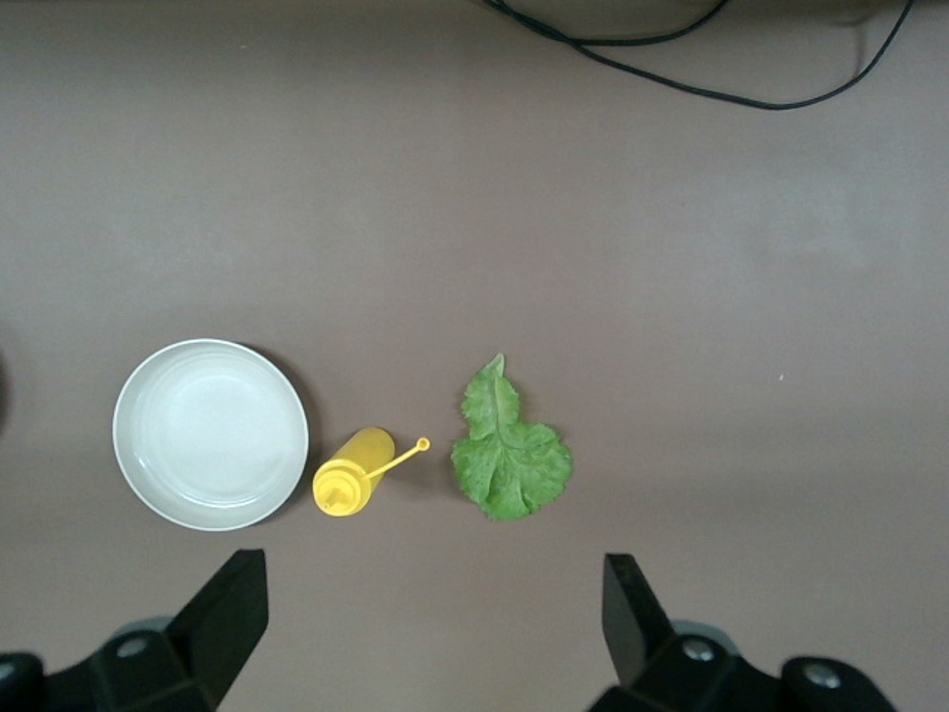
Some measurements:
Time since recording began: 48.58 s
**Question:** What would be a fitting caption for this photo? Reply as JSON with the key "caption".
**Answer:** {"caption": "A white plate, a yellow squeeze bottle and a green leaf lined up in front of a robot gripper"}

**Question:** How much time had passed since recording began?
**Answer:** 48.58 s had passed since recording began.

**Question:** What's the left-right separation from the fingertips to the lettuce leaf seen at x=510, y=448? Reply in plain English.
**Answer:** The lateral shift required before the jaws line up with the lettuce leaf seen at x=510, y=448 is 4.8 centimetres right.

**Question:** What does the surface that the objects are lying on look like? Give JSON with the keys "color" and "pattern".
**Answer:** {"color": "grayish brown", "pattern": "plain"}

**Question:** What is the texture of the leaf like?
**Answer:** The leaf is wrinkled and veined, with ruffled edges.

